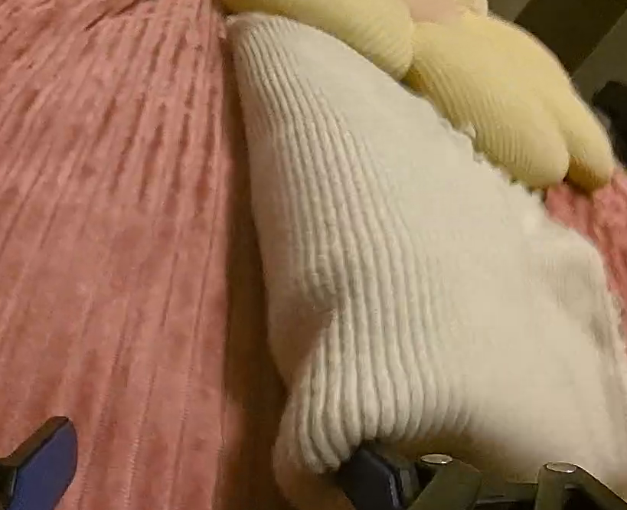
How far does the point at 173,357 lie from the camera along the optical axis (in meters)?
0.183

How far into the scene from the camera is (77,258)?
19.1 centimetres

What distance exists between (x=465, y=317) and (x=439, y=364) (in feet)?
0.080

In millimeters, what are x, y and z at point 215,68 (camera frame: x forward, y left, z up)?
(331, 56, 113)

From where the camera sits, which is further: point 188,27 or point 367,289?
point 188,27

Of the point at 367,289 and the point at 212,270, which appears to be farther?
the point at 212,270

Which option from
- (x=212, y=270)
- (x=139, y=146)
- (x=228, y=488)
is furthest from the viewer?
(x=139, y=146)

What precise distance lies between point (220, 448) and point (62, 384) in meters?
0.052

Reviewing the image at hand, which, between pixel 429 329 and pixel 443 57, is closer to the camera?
pixel 429 329

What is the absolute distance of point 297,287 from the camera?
17.0cm

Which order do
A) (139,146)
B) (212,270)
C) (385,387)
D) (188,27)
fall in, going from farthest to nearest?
(188,27)
(139,146)
(212,270)
(385,387)

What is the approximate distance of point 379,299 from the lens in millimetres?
159

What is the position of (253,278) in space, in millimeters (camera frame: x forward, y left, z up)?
(227, 24, -9)

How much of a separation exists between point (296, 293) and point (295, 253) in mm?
14

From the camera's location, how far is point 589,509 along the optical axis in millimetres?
82

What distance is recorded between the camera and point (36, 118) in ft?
0.747

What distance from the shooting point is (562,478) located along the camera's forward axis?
0.294 ft

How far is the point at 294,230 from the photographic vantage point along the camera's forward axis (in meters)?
0.185

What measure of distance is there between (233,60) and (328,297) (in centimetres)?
20.9

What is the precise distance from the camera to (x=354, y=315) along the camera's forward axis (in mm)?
156

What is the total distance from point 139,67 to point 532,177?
0.301 m

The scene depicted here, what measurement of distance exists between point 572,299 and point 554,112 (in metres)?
0.265

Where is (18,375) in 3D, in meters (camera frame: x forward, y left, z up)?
(0.149, 0.085, -0.035)
